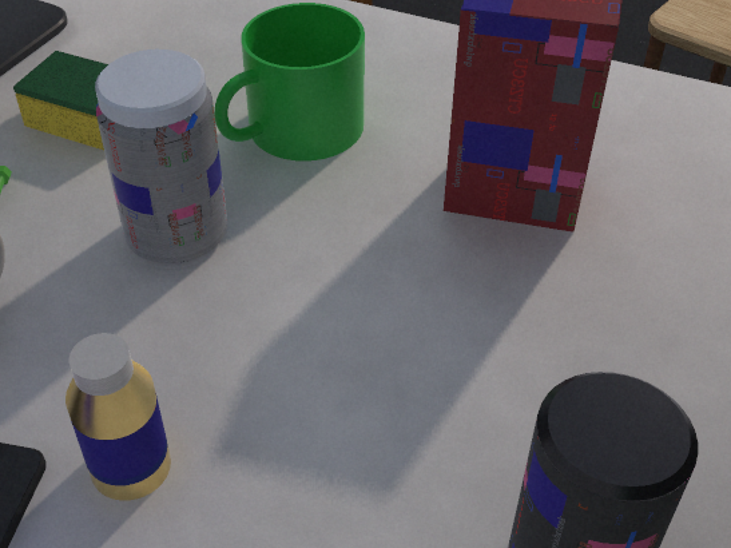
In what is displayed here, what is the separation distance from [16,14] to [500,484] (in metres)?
0.62

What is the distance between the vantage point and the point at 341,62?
68.8cm

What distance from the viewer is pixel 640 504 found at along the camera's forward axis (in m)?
0.40

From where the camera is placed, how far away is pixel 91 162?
736mm

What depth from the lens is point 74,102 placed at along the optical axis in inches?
28.52

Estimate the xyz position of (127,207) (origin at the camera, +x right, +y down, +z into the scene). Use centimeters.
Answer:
(-15.5, -4.3, 62.5)

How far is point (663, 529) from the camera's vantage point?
0.43m

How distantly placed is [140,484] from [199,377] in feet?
0.29

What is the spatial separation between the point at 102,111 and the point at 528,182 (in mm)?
282

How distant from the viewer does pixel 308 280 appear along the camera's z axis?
0.65 m

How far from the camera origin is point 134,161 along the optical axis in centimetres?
59.0

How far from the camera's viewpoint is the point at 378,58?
83.6 centimetres

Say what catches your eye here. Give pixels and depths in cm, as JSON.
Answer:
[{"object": "box", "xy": [529, 90], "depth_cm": 61.2}, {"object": "bottle", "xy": [116, 419], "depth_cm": 48.1}, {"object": "jar", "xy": [162, 154], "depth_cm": 58.6}]

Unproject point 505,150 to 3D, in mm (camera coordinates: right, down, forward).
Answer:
(92, -81, 648)
